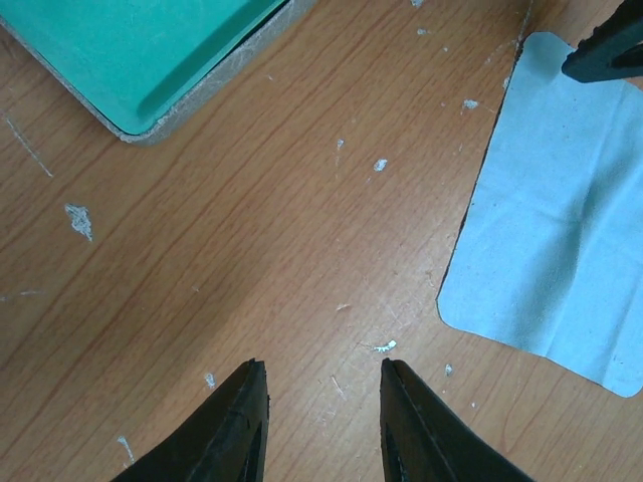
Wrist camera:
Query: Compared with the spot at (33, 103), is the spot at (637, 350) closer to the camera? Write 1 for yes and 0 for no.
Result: 0
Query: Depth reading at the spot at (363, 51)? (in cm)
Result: 15.1
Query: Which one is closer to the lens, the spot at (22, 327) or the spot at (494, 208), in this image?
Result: spot at (22, 327)
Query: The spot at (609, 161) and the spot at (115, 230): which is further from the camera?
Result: spot at (609, 161)
